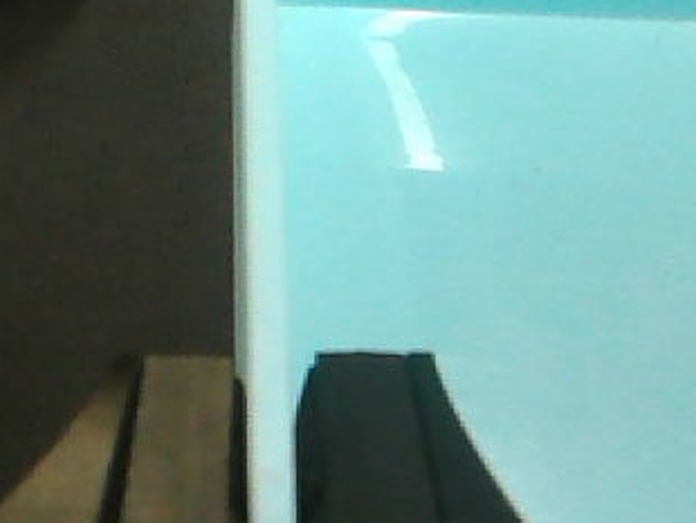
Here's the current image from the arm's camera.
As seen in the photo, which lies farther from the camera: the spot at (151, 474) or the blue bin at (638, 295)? My answer is the blue bin at (638, 295).
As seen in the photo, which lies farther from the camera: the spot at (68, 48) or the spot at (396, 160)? My answer is the spot at (68, 48).
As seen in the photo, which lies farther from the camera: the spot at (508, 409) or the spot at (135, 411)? My answer is the spot at (508, 409).
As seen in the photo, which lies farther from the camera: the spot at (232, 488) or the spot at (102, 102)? My answer is the spot at (102, 102).
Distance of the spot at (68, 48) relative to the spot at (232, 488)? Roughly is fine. About 545 millimeters.
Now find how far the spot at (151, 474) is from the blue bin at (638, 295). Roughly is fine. The distance is about 161 millimeters.
